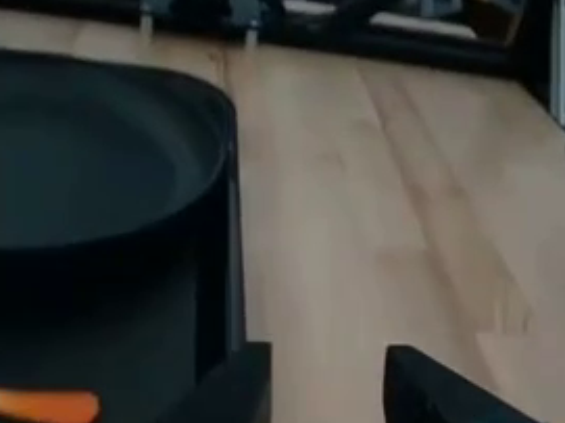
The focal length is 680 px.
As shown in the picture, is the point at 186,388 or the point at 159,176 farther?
the point at 159,176

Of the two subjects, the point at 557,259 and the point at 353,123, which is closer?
the point at 557,259

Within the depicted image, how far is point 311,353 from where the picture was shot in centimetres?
34.0

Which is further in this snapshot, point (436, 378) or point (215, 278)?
point (215, 278)

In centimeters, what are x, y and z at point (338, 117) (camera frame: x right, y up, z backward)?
(5.0, 8.2, -60.7)

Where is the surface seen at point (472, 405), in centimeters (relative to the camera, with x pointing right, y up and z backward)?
(2.3, -2.3, -8.0)

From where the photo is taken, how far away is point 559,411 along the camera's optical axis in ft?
1.10

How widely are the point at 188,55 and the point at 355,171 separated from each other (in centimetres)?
24.3

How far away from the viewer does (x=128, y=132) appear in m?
0.48

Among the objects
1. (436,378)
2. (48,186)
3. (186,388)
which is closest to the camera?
(436,378)

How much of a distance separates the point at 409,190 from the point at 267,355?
427mm

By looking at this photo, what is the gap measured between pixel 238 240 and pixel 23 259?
4.47 inches

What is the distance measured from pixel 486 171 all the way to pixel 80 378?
1.285 ft

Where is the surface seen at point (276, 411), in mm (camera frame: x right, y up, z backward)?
(-3, -91, -302)

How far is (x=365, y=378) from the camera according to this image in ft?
1.09

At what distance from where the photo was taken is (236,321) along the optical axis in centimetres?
31.6

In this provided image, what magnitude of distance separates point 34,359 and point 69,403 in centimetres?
3.6

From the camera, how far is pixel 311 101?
62.9cm

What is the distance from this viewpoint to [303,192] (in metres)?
0.48

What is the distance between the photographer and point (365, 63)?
75.4cm

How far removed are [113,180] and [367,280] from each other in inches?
6.75

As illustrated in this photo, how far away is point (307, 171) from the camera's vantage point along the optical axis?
20.08 inches

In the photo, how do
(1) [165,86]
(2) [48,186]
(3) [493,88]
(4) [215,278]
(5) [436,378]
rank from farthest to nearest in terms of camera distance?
(3) [493,88] → (1) [165,86] → (2) [48,186] → (4) [215,278] → (5) [436,378]
